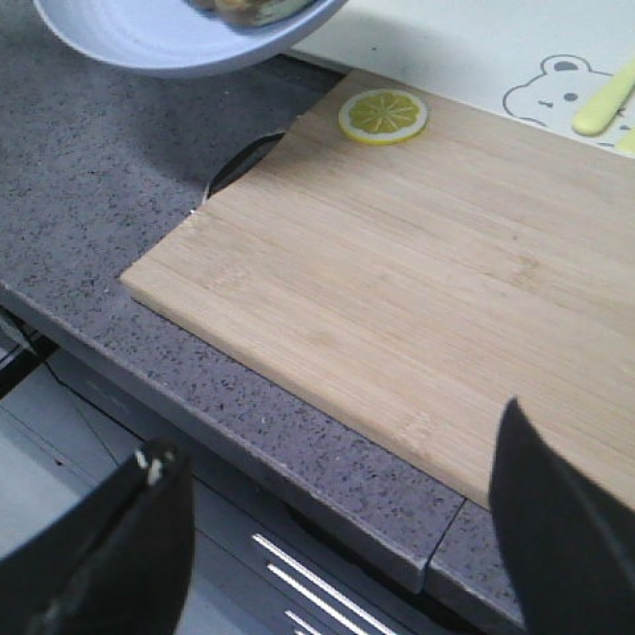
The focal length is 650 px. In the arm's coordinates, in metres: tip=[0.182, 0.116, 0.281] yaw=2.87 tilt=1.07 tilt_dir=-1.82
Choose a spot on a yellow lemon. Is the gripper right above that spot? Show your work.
Yellow lemon: pixel (382, 115)
Where the gripper would land: below the picture
Error right in the picture ≈ 0.028 m
Error up in the picture ≈ 0.327 m
Picture right, in the arm's axes = (cos(yaw), sin(yaw)) = (cos(2.87), sin(2.87)) = (-0.963, 0.268)
Picture up, in the arm's axes = (-sin(yaw), cos(yaw)) = (-0.268, -0.963)
Move = error right × picture right + error up × picture up = 0.028 × (-0.963, 0.268) + 0.327 × (-0.268, -0.963) = (-0.115, -0.307) m
Target = tip + move = (0.182, 0.116) + (-0.115, -0.307) = (0.067, -0.191) m
Distance to move = √((-0.115)² + (-0.307)²) = 0.328 m
Lined up (within 0.02 m)? 0.328 ≥ 0.02, so no
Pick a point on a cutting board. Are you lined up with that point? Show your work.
Cutting board: pixel (458, 270)
Where the gripper would land: below the picture
Error right in the picture ≈ 0.060 m
Error up in the picture ≈ 0.190 m
Picture right, in the arm's axes = (cos(yaw), sin(yaw)) = (cos(2.87), sin(2.87)) = (-0.963, 0.268)
Picture up, in the arm's axes = (-sin(yaw), cos(yaw)) = (-0.268, -0.963)
Move = error right × picture right + error up × picture up = 0.060 × (-0.963, 0.268) + 0.190 × (-0.268, -0.963) = (-0.109, -0.167) m
Target = tip + move = (0.182, 0.116) + (-0.109, -0.167) = (0.073, -0.051) m
Distance to move = √((-0.109)² + (-0.167)²) = 0.199 m
Lined up (within 0.02 m)? 0.199 ≥ 0.02, so no
